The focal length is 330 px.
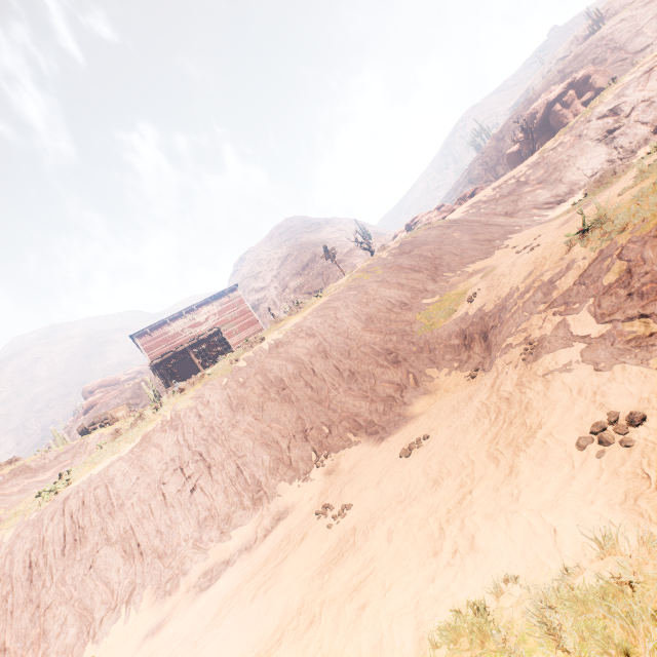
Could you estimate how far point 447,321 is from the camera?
12.3m

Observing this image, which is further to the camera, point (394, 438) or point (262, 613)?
point (394, 438)

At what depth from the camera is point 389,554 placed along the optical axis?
4637 millimetres

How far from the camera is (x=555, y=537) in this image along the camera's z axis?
10.6 feet

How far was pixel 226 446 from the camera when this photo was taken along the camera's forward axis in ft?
39.0

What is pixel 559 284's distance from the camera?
21.9 feet

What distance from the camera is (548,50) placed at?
79.0m

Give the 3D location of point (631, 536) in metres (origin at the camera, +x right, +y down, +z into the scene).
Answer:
(2.58, 1.77, 2.80)

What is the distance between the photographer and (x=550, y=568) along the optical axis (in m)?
2.99

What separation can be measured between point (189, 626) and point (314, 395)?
7239 mm

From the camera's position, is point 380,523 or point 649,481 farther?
point 380,523

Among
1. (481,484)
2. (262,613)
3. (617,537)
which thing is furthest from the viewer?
(262,613)

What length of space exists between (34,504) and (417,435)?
54.8 feet

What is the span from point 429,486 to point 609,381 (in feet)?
10.2

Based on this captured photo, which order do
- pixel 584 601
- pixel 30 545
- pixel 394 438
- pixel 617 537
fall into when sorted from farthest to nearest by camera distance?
pixel 30 545 > pixel 394 438 > pixel 617 537 > pixel 584 601

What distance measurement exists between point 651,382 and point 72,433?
71471 mm

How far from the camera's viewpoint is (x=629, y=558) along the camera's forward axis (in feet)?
8.55

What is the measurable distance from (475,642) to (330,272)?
45.3 m

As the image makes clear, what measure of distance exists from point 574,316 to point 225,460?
11042 mm

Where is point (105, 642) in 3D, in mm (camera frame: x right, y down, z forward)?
(-5841, 8204, 8594)

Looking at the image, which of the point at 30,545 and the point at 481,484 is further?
the point at 30,545

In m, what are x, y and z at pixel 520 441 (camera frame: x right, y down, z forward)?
(2.89, 1.70, 4.93)

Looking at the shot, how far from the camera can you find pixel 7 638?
32.4ft
